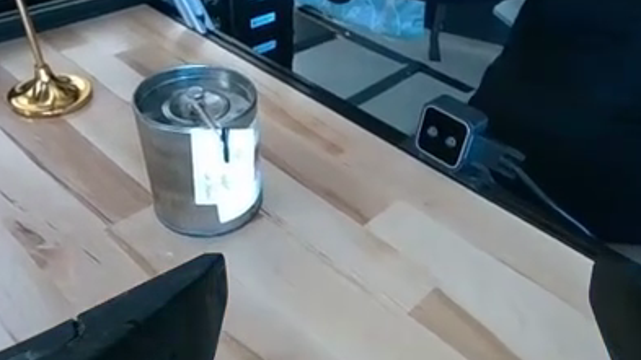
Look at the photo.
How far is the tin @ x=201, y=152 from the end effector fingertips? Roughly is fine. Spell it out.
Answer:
Two hundred thirty-seven millimetres.
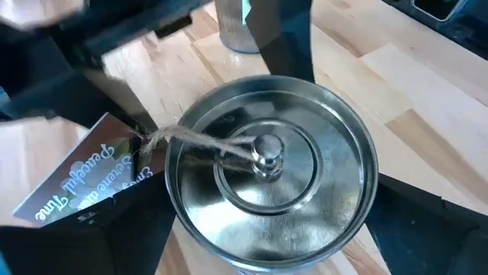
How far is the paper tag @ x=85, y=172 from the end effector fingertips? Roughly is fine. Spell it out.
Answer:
Eighty millimetres.
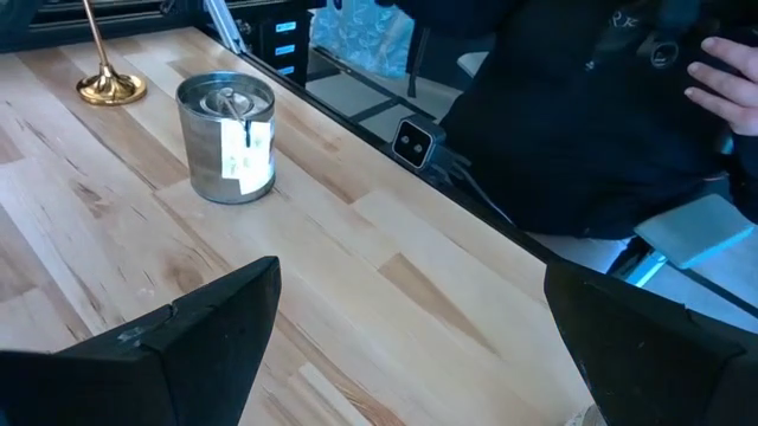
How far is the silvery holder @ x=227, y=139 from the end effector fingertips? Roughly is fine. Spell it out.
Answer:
Two hundred forty-three millimetres.
